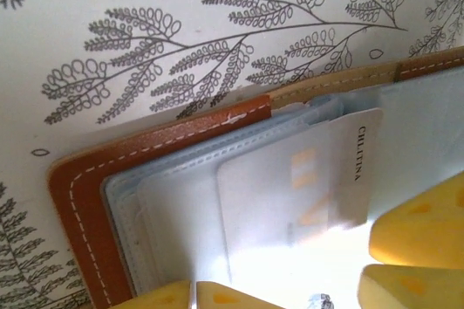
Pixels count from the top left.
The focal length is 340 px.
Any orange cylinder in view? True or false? false
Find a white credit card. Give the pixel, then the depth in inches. (x=281, y=188), 3.7 inches
